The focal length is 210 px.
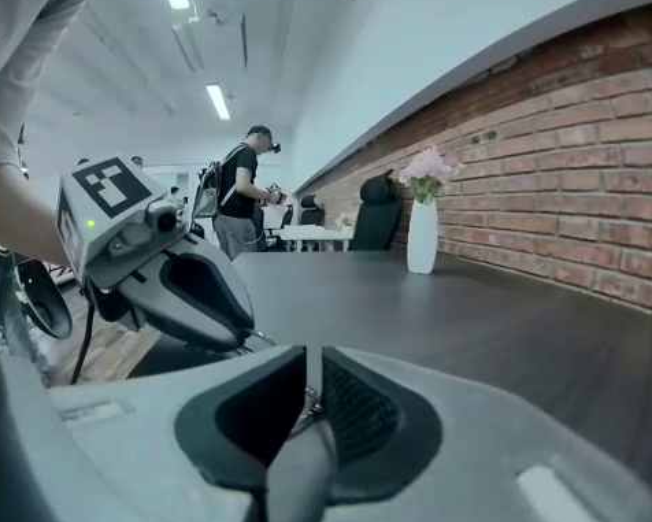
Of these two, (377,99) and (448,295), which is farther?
(377,99)

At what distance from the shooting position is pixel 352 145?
1.427 metres

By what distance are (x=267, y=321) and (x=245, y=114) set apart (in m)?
5.039

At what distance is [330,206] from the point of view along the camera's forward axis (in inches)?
93.28

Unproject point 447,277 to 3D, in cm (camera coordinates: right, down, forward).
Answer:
(30.7, 4.5, 48.6)

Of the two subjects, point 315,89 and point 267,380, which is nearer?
point 267,380

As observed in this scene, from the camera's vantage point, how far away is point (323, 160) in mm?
2055

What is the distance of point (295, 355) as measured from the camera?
0.339 ft

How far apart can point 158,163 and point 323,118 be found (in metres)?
4.380

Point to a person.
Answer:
[241,199]

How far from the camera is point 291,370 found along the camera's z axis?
0.317ft

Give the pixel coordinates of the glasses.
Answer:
[310,406]

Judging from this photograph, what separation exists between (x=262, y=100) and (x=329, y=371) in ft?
15.222

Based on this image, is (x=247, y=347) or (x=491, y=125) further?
(x=491, y=125)

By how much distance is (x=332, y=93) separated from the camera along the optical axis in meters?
1.661

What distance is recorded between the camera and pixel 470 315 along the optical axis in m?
0.283

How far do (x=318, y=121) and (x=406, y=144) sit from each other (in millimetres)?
1659

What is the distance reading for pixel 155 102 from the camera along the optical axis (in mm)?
2779

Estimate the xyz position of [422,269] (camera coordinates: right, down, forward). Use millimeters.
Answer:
(253, 24, 518)
